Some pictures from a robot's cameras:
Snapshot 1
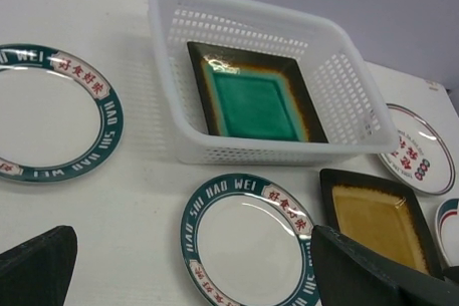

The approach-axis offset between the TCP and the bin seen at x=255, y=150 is 260 mm.
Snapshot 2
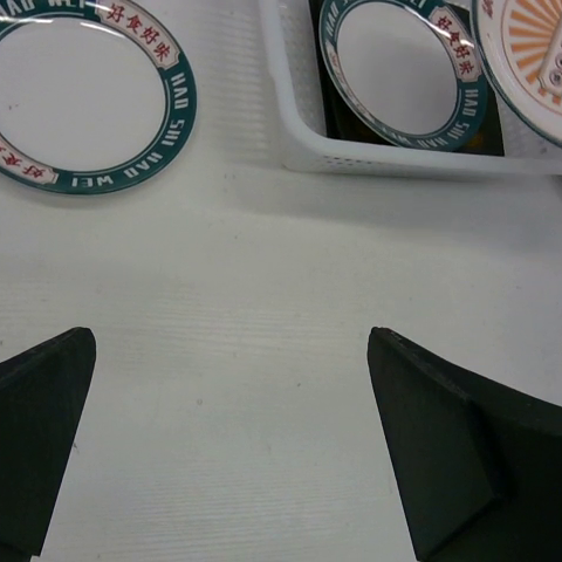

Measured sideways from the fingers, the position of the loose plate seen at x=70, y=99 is 141 mm to the left.
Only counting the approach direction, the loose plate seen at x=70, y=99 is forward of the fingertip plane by 278 mm.
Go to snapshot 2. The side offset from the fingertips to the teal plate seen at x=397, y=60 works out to 161 mm to the right.
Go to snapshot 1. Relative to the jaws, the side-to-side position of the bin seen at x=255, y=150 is 65 mm to the right.
